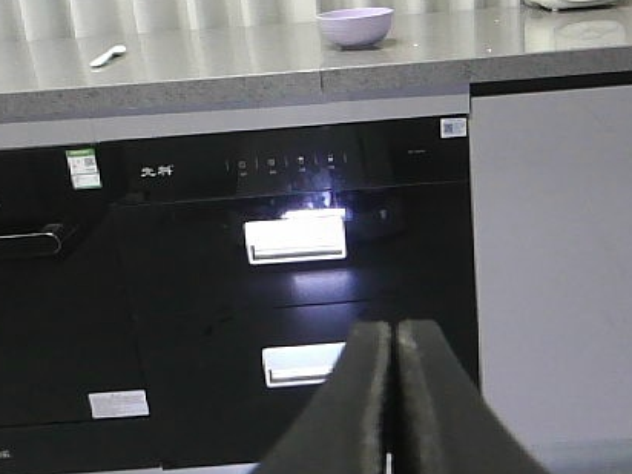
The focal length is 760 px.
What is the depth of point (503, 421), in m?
1.40
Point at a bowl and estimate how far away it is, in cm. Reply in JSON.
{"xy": [356, 26], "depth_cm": 127.6}
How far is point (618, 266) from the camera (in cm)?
129.2
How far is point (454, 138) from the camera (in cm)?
121.6
